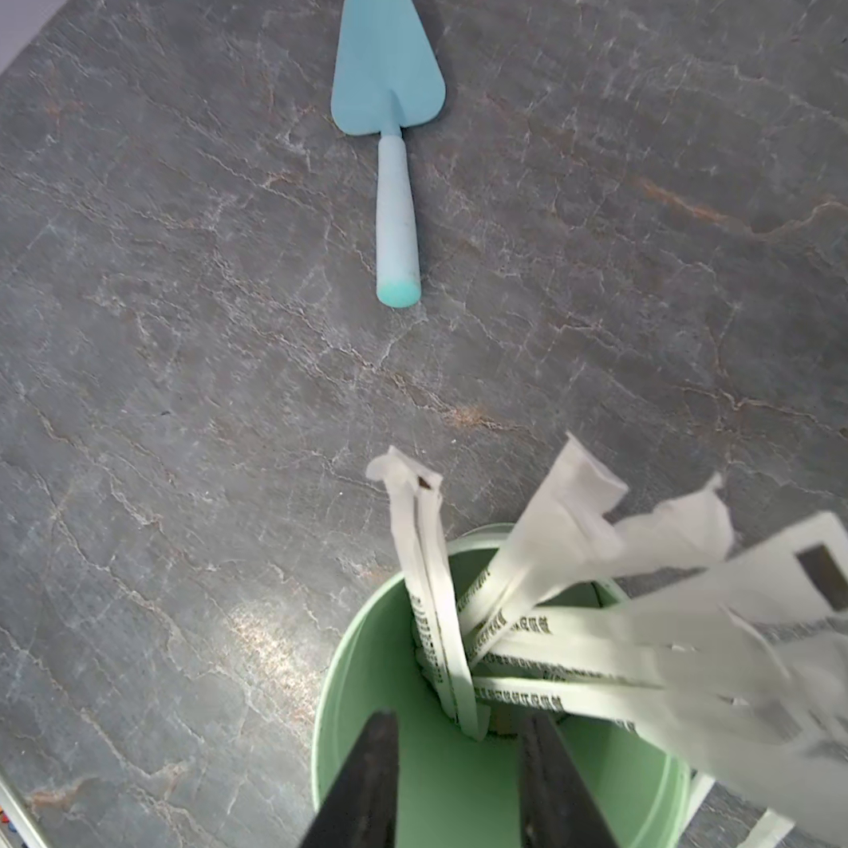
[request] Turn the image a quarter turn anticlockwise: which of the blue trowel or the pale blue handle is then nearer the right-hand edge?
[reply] the pale blue handle
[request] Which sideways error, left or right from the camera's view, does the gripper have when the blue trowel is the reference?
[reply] right
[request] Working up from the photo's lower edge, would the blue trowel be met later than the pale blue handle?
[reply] yes
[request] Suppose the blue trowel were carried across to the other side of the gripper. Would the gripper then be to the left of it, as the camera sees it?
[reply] yes
